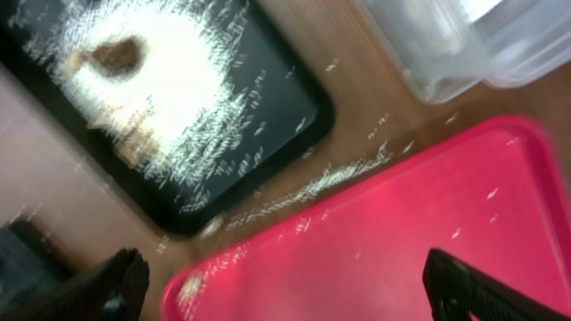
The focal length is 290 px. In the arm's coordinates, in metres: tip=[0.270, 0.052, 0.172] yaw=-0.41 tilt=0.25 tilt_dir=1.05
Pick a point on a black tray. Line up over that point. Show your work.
Black tray: at (296, 105)
Where the gripper would land: (279, 158)
Gap right in the image ~ 0.015 m
Gap up in the image ~ 0.048 m
Image right, in the arm's axes = (cos(yaw), sin(yaw)) = (cos(-0.41), sin(-0.41)) = (0.917, -0.399)
Image up, in the arm's axes = (-sin(yaw), cos(yaw)) = (0.399, 0.917)
Move = gap right * image right + gap up * image up = 0.015 * (0.917, -0.399) + 0.048 * (0.399, 0.917) = (0.033, 0.038) m
New position = tip + move = (0.270, 0.052) + (0.033, 0.038) = (0.303, 0.090) m
Length of the move = sqrt(0.033**2 + 0.038**2) = 0.050 m
Lined up to begin with (within 0.02 m)? 0.050 >= 0.02, so no
